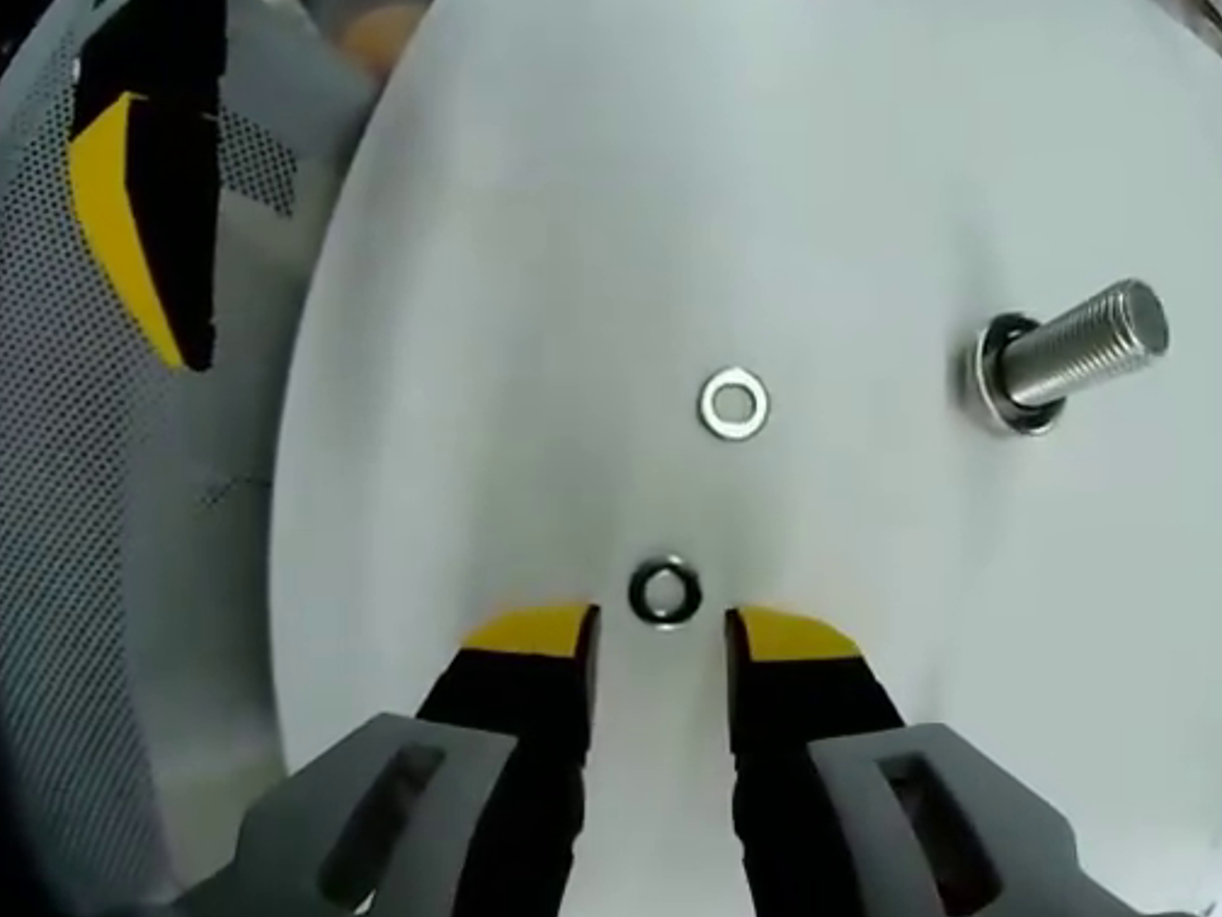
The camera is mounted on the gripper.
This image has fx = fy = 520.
[request] What distance separates the small washer at pixel 733,379 from the large silver threaded bolt at pixel 1029,367, in meters?
[reply] Approximately 0.082 m
[request] width of the small washer at pixel 733,379, in meters?
[reply] Approximately 0.019 m
[request] From the camera, how far is the small washer at pixel 733,379, in meters?
[reply] Approximately 0.140 m
